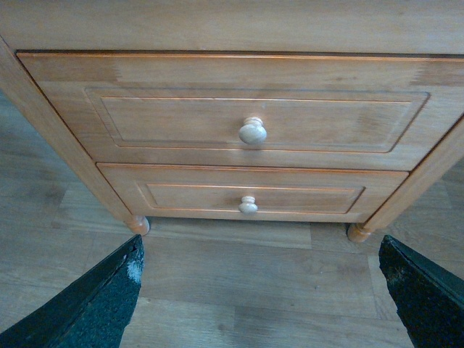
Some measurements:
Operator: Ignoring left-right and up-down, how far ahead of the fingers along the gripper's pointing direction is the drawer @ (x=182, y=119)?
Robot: Estimated 0.190 meters.
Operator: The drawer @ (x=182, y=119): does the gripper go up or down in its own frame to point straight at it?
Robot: Move the gripper down.
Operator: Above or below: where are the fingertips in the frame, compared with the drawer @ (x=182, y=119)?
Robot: The fingertips appear below the drawer @ (x=182, y=119) in the frame.
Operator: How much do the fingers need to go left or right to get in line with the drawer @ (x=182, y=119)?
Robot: Roughly 0.056 meters to the left.
